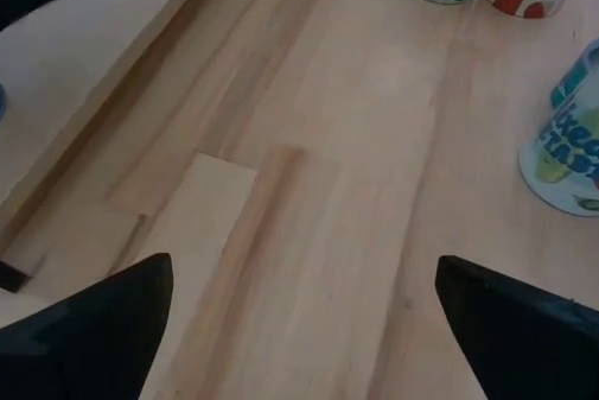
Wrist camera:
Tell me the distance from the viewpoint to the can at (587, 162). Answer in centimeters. 19.3 cm
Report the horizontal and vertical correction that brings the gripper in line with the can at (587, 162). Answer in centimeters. 14.7 cm right, 1.2 cm up
